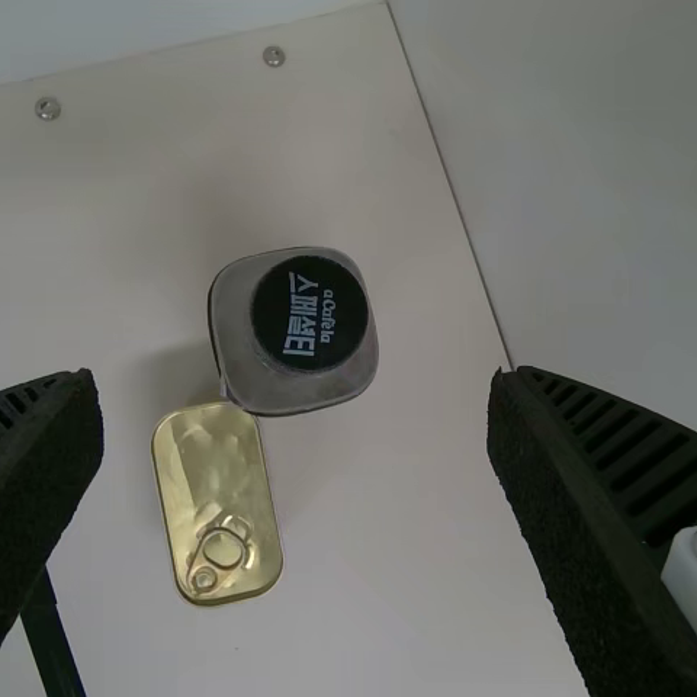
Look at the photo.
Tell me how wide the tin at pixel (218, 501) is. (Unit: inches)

approx. 2.1 in

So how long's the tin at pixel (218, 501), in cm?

approx. 10.0 cm

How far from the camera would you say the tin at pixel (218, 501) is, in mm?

approx. 289 mm

